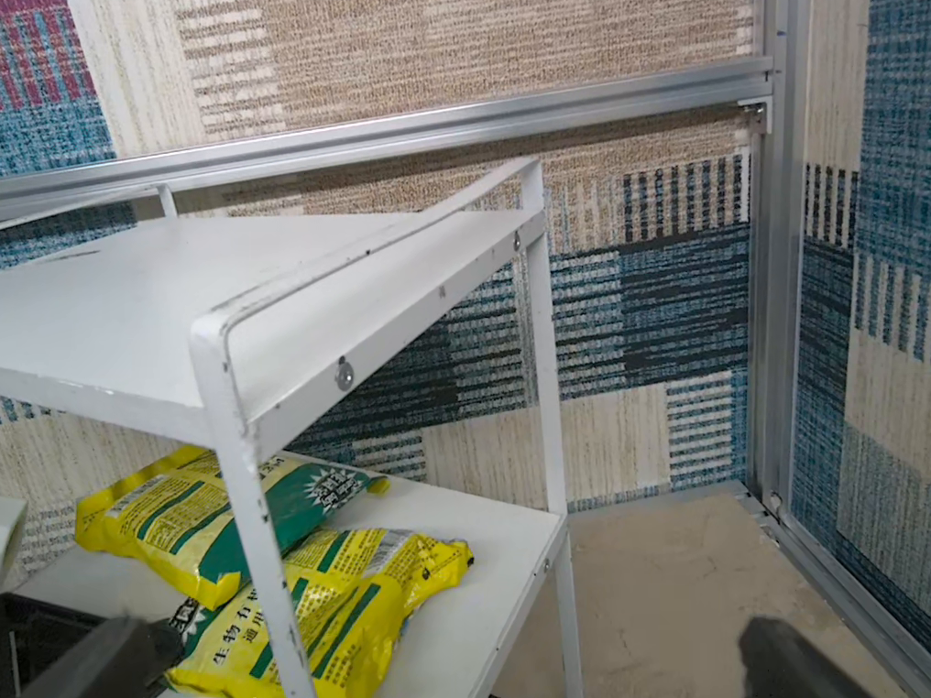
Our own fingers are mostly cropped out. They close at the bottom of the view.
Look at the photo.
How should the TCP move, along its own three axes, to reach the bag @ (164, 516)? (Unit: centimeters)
left: 17.2 centimeters / down: 18.4 centimeters / forward: 21.8 centimeters

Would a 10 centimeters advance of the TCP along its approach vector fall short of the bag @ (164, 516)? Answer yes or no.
yes

